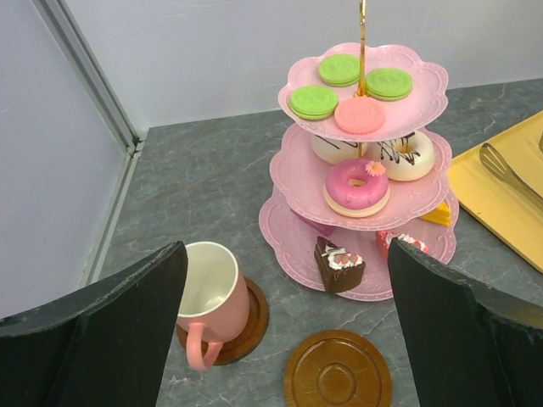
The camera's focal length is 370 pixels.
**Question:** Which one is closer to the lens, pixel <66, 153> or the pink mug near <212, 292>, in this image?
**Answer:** the pink mug near <212, 292>

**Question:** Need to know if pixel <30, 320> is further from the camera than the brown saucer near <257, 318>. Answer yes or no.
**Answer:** no

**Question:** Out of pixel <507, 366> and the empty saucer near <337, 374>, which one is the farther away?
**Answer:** the empty saucer near <337, 374>

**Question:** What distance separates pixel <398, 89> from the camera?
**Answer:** about 33.4 cm

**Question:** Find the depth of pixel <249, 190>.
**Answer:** about 57.6 cm

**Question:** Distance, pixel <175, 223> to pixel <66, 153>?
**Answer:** about 20.2 cm

